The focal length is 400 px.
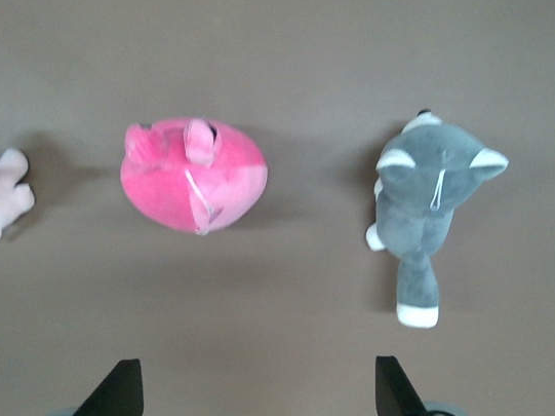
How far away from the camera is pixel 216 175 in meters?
0.46

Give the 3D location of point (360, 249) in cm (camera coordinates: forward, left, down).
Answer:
(59.9, -12.6, 6.3)

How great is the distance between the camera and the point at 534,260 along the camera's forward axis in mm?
578

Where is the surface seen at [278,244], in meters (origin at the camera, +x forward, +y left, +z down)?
(0.608, -0.002, 0.057)

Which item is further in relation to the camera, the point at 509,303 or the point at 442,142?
the point at 509,303

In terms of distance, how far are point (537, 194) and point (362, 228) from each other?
257 mm

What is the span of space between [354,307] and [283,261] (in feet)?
0.43

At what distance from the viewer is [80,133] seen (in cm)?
61.3

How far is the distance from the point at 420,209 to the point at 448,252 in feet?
0.53

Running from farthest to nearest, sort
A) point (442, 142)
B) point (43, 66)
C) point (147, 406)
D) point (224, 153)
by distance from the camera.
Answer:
point (147, 406) → point (43, 66) → point (224, 153) → point (442, 142)

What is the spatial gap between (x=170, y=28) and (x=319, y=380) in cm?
58.4

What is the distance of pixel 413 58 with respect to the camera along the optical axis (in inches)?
22.11

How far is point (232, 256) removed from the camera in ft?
2.02

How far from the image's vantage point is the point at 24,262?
0.65 meters

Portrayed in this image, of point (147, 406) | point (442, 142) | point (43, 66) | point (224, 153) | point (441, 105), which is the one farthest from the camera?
point (147, 406)

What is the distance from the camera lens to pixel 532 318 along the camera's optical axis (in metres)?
0.59

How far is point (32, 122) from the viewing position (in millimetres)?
618

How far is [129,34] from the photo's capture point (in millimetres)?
590

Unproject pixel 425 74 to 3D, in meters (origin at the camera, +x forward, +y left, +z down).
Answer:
(0.563, -0.210, -0.189)

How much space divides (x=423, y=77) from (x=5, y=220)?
649 mm

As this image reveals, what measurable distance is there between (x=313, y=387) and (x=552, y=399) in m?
0.38

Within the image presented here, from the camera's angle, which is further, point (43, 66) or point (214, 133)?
point (43, 66)

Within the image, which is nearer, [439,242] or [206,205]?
[206,205]
